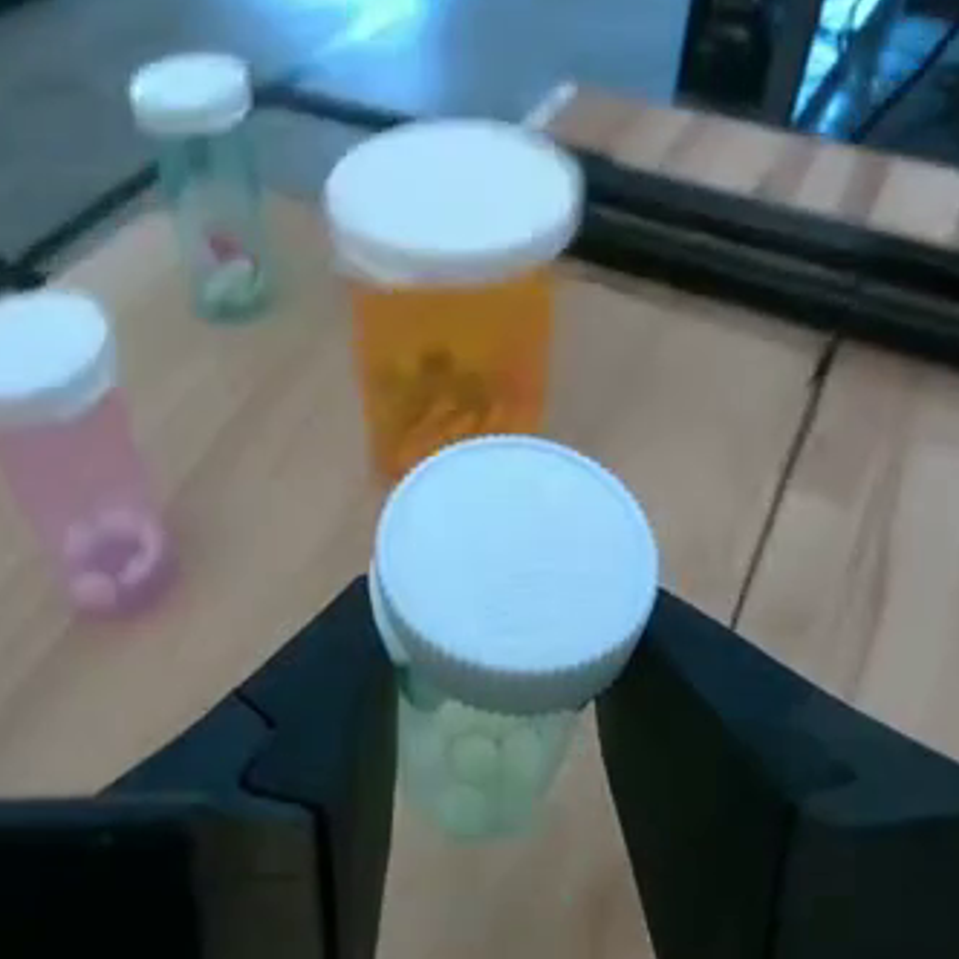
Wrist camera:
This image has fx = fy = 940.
Quick one: is the pink bottle at (70, 469) leftward of the tool tip? Answer: Yes
Lining up with the pale green medicine bottle at (486, 749) — what's the left/right and up/down move for the gripper? Give it in meters. Answer in a sentence. Answer: 0.001 m to the left and 0.007 m down should do it.
Tell the distance of the fingers tips to the orange bottle at (452, 301). Give it in meters. Tell me briefly. Answer: approx 0.073 m
how much distance between gripper fingers and the white cap at (515, 573)
Give it in meters. Tell me briefly. Answer: Around 0.023 m, I'd say.
Forward distance along the gripper's pointing direction, fingertips to the pink bottle at (70, 469)? Give it in meters. Tell me briefly. Answer: 0.050 m along the approach axis.
